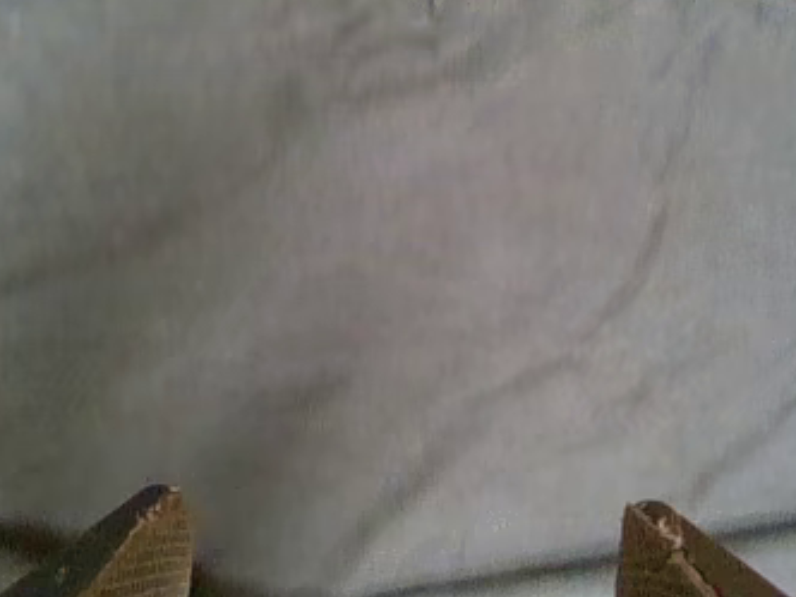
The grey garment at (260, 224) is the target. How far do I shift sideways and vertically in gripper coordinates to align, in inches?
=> left: 1.7 inches, down: 0.9 inches
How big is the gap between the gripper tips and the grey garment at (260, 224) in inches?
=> 5.9 inches
